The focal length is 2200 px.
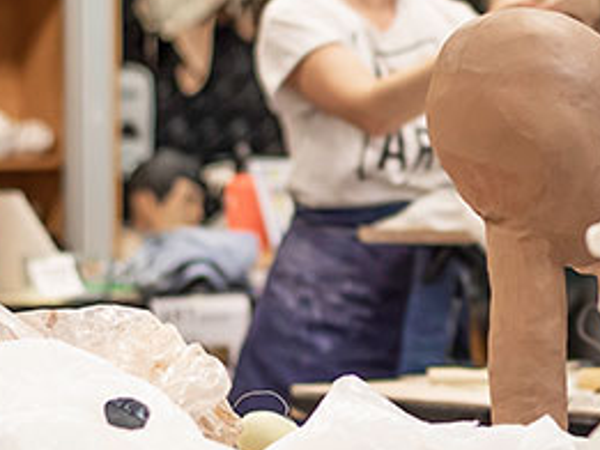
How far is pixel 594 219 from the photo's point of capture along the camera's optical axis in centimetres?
177

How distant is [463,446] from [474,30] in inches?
13.5

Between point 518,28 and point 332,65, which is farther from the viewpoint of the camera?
point 332,65

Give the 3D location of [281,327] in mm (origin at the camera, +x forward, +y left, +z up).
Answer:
(3913, 31, -180)

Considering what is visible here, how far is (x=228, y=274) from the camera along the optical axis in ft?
17.4

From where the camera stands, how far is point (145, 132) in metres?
6.54

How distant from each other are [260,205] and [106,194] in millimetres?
418

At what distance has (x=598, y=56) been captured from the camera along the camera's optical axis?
176 cm

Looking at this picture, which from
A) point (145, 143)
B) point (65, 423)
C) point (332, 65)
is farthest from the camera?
point (145, 143)

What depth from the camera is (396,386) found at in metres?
3.19

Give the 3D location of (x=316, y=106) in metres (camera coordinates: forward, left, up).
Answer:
(3.86, -0.03, 0.21)

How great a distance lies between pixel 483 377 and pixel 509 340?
1424mm

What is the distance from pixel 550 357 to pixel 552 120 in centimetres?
21

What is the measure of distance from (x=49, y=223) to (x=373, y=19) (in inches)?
91.1

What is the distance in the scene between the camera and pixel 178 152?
662 centimetres

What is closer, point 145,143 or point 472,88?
point 472,88

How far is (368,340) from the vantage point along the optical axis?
393 centimetres

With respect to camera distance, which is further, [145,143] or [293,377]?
[145,143]

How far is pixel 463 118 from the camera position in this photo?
5.75 ft

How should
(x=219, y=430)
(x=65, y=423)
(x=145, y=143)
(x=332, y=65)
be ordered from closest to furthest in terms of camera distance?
(x=65, y=423)
(x=219, y=430)
(x=332, y=65)
(x=145, y=143)

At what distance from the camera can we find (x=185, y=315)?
5142mm

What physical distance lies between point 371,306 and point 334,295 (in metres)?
0.07

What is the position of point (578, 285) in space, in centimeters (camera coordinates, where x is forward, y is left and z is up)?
(406, -51, -11)
